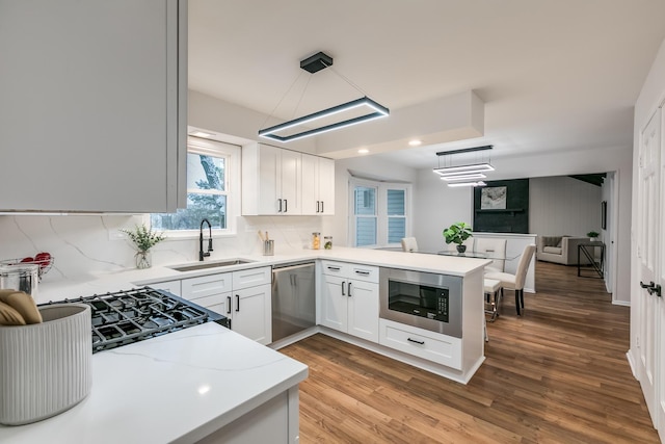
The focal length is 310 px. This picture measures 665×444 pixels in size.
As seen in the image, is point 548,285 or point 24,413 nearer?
point 24,413

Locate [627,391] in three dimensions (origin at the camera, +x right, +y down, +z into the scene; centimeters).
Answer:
(230, 132, 241)

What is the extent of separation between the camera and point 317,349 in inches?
125

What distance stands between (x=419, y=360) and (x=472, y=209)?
4.74m

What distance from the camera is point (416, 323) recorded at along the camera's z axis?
2787mm

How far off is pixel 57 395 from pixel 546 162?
22.4 feet

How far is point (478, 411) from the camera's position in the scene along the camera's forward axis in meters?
2.19

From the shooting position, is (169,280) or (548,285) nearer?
(169,280)

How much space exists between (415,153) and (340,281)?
10.2 feet

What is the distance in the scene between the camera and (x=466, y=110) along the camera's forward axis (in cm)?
281

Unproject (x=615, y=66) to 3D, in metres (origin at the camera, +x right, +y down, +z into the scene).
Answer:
(2.17, -1.19, 2.37)

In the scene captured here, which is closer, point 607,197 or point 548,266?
point 607,197

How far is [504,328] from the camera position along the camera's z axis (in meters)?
3.79

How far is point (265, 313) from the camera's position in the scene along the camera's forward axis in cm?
304

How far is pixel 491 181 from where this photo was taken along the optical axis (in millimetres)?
6797

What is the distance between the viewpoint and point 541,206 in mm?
9039

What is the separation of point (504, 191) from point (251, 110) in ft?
20.3

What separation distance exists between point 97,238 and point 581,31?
3751 mm

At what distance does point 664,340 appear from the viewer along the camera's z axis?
1.77 meters

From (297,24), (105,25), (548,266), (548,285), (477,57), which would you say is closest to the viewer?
(105,25)

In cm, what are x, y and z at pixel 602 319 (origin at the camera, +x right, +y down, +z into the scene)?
(356, 129, 408)

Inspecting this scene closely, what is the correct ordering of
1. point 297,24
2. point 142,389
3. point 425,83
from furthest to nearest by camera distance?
point 425,83
point 297,24
point 142,389

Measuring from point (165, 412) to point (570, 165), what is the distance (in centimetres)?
660
